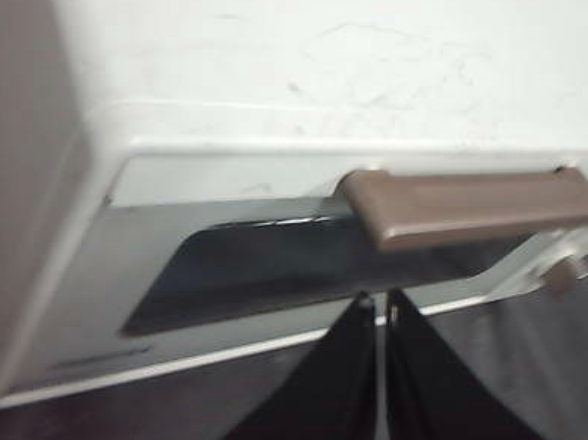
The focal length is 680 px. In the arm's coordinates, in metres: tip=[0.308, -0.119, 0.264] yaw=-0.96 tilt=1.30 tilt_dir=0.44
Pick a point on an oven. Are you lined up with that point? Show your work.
Oven: at (279, 12)
Going straight down, the gripper lands at: (305, 374)
Gap right in the picture ≈ -0.027 m
Gap up in the picture ≈ 0.122 m
Picture right, in the arm's axes = (cos(yaw), sin(yaw)) = (cos(-0.96), sin(-0.96)) = (0.574, -0.819)
Picture up, in the arm's axes = (-sin(yaw), cos(yaw)) = (0.819, 0.574)
Move = gap right × picture right + gap up × picture up = -0.027 × (0.574, -0.819) + 0.122 × (0.819, 0.574) = (0.084, 0.092) m
Target = tip + move = (0.308, -0.119) + (0.084, 0.092) = (0.392, -0.027) m
Distance to move = √(0.084² + 0.092²) = 0.125 m
Lined up (within 0.02 m)? 0.125 ≥ 0.02, so no
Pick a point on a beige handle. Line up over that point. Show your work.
Beige handle: at (471, 207)
Going straight down, the gripper lands at: (305, 374)
Gap right in the picture ≈ 0.062 m
Gap up in the picture ≈ 0.092 m
Picture right, in the arm's axes = (cos(yaw), sin(yaw)) = (cos(-0.96), sin(-0.96)) = (0.574, -0.819)
Picture up, in the arm's axes = (-sin(yaw), cos(yaw)) = (0.819, 0.574)
Move = gap right × picture right + gap up × picture up = 0.062 × (0.574, -0.819) + 0.092 × (0.819, 0.574) = (0.111, 0.002) m
Target = tip + move = (0.308, -0.119) + (0.111, 0.002) = (0.419, -0.117) m
Distance to move = √(0.111² + 0.002²) = 0.111 m
Lined up already (within 0.02 m)? 0.111 ≥ 0.02, so no
